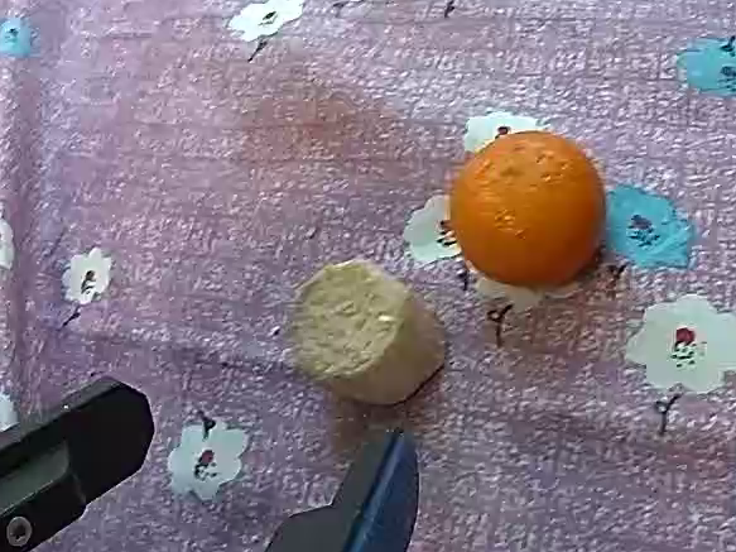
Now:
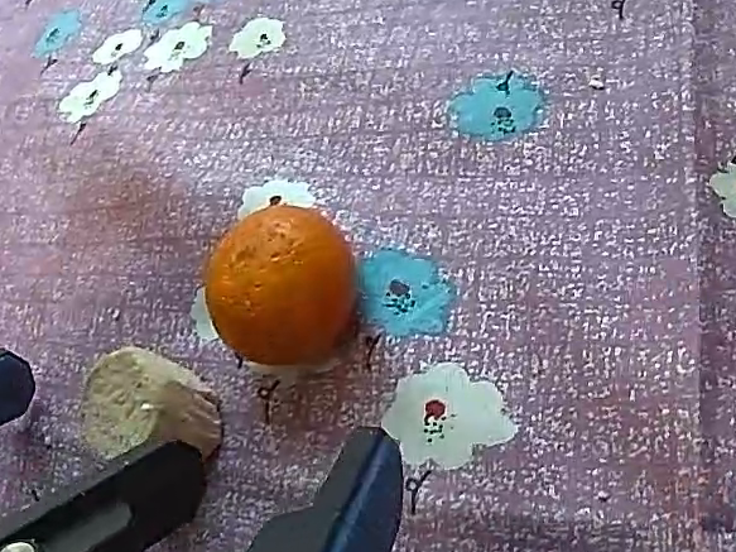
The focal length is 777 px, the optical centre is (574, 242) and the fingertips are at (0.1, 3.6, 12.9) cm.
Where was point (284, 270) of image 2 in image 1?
[554, 190]
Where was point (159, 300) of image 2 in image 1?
[364, 220]
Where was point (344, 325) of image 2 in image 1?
[591, 253]
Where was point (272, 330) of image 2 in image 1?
[532, 249]
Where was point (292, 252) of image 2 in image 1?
[562, 174]
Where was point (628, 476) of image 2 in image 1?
out of view
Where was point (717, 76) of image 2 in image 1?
out of view
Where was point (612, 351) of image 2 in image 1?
out of view
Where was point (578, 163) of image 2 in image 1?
out of view
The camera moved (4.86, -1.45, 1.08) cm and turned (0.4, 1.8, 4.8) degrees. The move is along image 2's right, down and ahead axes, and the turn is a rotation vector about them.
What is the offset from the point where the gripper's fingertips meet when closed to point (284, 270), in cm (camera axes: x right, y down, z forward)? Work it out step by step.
In image 1: (554, 190)
Lens distortion: small
Without the rotation = (554, 190) rotated by (-0.4, -1.8, -4.8) degrees = (526, 198)
Shift in x = 526 - 284 = 242 px
Pixels from centre = 526 - 574 = -48 px
Depth = (focal length * move right - pixels from centre * move ahead) / shift = (777 * 4.86 - (-48) * 1.08) / 242 = (3776.22 - (-51.84)) / 242 = 3828.06 / 242 = 15.8 cm
Right of the camera ≈ -6.2 cm
Down from the camera ≈ 0.6 cm
From the fingertips = (right, down, depth) - fingertips = (-6.2, 0.6, 15.8) - (0.1, 3.6, 12.9) = (-6.3, -3.0, 2.9) cm
Would closing now pinch that exact spot? no
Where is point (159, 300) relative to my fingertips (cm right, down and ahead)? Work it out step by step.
In image 1: (364, 220)
Lens distortion: too large to triangulate
Depth ≈ 18.3 cm
Right of the camera ≈ -10.9 cm
Down from the camera ≈ 1.5 cm
From the fingertips = (right, down, depth) - fingertips = (-10.9, 1.5, 18.3) - (0.1, 3.6, 12.9) = (-11.0, -2.1, 5.4) cm
Would closing now pinch that exact spot? no
